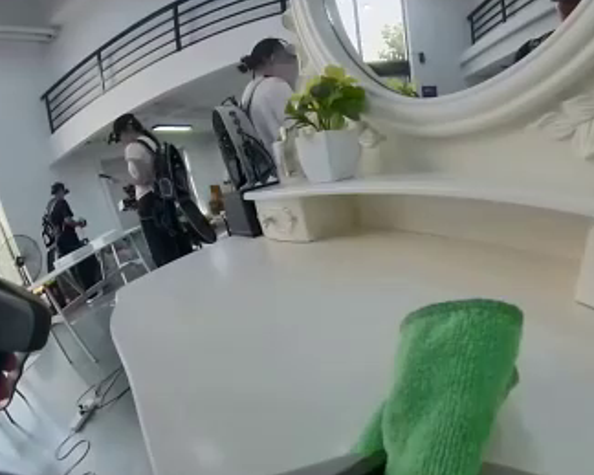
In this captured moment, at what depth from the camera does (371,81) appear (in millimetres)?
422

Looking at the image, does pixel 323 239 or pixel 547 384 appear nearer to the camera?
pixel 547 384

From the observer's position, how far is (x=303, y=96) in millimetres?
387

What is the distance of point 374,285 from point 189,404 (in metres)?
0.194

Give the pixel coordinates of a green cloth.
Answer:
(442,404)

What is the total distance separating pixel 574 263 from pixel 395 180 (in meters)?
0.230

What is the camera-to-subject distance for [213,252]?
611mm

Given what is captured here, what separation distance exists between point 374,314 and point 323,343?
0.052 meters

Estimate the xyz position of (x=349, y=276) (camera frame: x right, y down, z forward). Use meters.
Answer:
(0.057, 0.042, 0.308)

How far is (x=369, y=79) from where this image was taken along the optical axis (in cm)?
42.6

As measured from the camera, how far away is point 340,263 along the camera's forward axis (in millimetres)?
355

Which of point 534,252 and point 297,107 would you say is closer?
point 534,252

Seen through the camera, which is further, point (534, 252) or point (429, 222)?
point (429, 222)

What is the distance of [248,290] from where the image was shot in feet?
1.142

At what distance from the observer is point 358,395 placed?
0.141 metres

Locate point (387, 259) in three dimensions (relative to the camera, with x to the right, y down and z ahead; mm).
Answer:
(107, 24, 326)

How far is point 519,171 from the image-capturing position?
0.840 feet

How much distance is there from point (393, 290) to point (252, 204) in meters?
0.418
